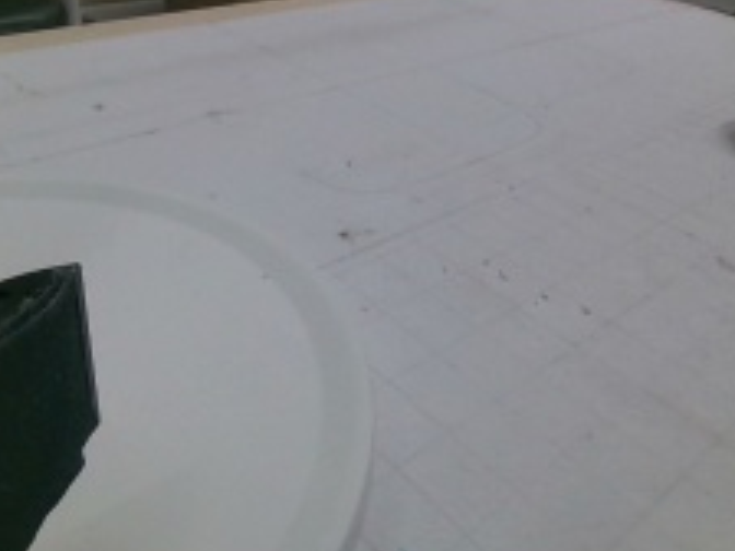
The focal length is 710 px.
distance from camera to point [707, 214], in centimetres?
~31.4 cm
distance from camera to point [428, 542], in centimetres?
~16.5 cm
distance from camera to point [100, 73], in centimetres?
~37.6 cm
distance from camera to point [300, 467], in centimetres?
~16.5 cm
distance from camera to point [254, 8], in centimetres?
~50.9 cm
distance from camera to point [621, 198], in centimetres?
~31.9 cm
